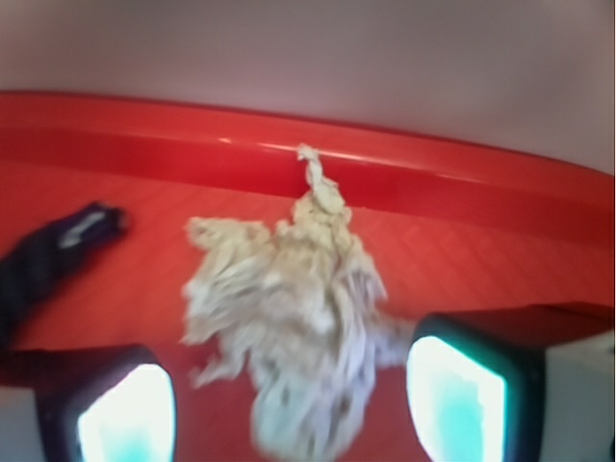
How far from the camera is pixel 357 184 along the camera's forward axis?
0.114 m

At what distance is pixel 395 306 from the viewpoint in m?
0.105

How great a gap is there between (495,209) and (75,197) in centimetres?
15.4

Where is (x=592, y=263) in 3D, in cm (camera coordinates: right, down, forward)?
(11.9, 1.1, 11.5)

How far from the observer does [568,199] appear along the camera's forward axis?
0.352ft

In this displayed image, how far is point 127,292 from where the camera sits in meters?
0.103

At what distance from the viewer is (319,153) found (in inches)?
4.25

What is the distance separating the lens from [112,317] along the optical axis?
10.1 cm

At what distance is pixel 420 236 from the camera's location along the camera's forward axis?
0.116 meters

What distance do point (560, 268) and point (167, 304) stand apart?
0.473ft

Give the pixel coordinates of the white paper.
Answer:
(293, 319)

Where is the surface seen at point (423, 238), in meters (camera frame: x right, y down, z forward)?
(0.048, 0.001, 0.116)

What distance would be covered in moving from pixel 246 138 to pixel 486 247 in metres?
0.096

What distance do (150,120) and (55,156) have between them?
0.135ft

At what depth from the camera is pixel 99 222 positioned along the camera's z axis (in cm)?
10.1
